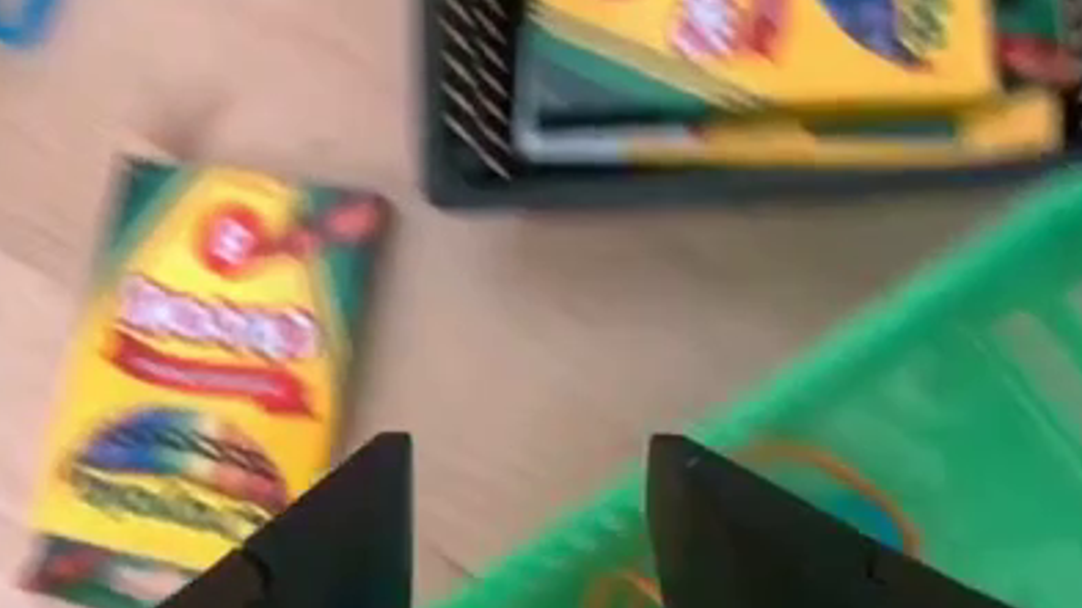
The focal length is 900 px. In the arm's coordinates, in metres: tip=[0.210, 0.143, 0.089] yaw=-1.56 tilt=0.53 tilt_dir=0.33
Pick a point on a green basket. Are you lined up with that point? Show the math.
Green basket: pixel (1072, 411)
Going straight down, the gripper lands at: (584, 462)
Gap right in the picture ≈ 0.106 m
Gap up in the picture ≈ 0.011 m
Picture right, in the arm's axes = (cos(yaw), sin(yaw)) = (cos(-1.56), sin(-1.56)) = (0.011, -1.000)
Picture up, in the arm's axes = (-sin(yaw), cos(yaw)) = (1.000, 0.011)
Move = gap right * picture right + gap up * picture up = 0.106 * (0.011, -1.000) + 0.011 * (1.000, 0.011) = (0.012, -0.106) m
New position = tip + move = (0.210, 0.143) + (0.012, -0.106) = (0.222, 0.037) m
Distance to move = sqrt(0.012^2 + (-0.106)^2) = 0.107 m
Lined up (within 0.02 m)? 0.107 >= 0.02, so no
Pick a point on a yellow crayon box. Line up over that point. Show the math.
Yellow crayon box: pixel (216, 342)
Going straight down, the gripper lands at: (584, 462)
Gap right in the picture ≈ -0.088 m
Gap up in the picture ≈ 0.028 m
Picture right, in the arm's axes = (cos(yaw), sin(yaw)) = (cos(-1.56), sin(-1.56)) = (0.011, -1.000)
Picture up, in the arm's axes = (-sin(yaw), cos(yaw)) = (1.000, 0.011)
Move = gap right * picture right + gap up * picture up = -0.088 * (0.011, -1.000) + 0.028 * (1.000, 0.011) = (0.027, 0.088) m
New position = tip + move = (0.210, 0.143) + (0.027, 0.088) = (0.237, 0.231) m
Distance to move = sqrt(0.027^2 + 0.088^2) = 0.092 m
Lined up to begin with (within 0.02 m)? 0.092 >= 0.02, so no
